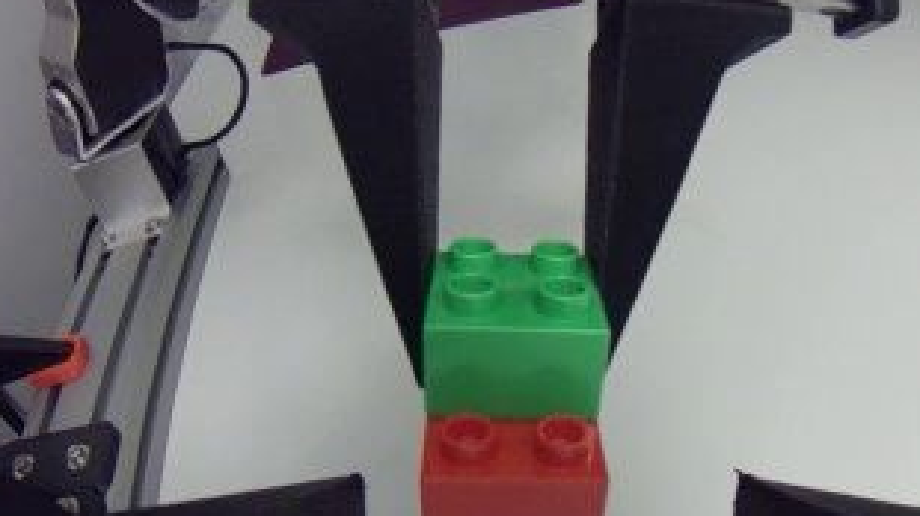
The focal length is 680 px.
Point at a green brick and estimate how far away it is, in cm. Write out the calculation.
Pixel: (514, 306)
Edges: (425, 327), (606, 327)
Apparent size = 606 - 425 = 181 px
Physical size ~ 3.0 cm
Distance = focal length * physical size / apparent size = 680 * 3.0 / 181 = 11.3 cm
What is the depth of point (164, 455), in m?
0.304
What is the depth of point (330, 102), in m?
0.109
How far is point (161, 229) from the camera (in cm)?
37.9
